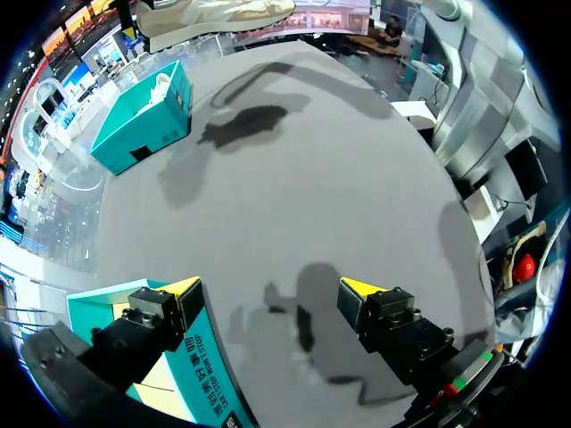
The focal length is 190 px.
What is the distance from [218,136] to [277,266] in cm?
34.4

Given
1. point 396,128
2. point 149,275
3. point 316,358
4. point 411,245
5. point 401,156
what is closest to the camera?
point 316,358

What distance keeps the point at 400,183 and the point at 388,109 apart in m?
0.270

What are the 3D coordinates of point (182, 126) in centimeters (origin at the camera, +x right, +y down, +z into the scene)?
(-26.1, -23.6, 43.0)

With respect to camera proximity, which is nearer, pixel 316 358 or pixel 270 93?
pixel 316 358

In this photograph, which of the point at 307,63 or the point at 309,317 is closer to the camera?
the point at 309,317

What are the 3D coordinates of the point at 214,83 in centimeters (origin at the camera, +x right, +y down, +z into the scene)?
(-24.2, -49.3, 56.8)

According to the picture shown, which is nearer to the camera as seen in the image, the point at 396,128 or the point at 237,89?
the point at 396,128

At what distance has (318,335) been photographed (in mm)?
250

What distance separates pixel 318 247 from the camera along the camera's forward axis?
1.009 ft

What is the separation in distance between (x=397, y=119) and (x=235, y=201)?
48.6 centimetres

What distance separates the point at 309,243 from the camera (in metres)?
0.312

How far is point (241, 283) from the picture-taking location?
297 millimetres

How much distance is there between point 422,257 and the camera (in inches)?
10.74

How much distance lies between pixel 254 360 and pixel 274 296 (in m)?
0.124

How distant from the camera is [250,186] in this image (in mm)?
366

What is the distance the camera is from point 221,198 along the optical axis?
0.363 meters

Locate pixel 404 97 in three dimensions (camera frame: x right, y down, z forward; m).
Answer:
(1.531, -1.391, 1.583)

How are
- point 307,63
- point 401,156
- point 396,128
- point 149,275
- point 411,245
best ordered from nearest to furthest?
1. point 411,245
2. point 149,275
3. point 401,156
4. point 396,128
5. point 307,63

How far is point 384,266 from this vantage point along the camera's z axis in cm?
28.0

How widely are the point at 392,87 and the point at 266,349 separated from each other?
271.3cm

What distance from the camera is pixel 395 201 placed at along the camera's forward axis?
1.056ft

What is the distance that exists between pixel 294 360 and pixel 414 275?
0.839ft
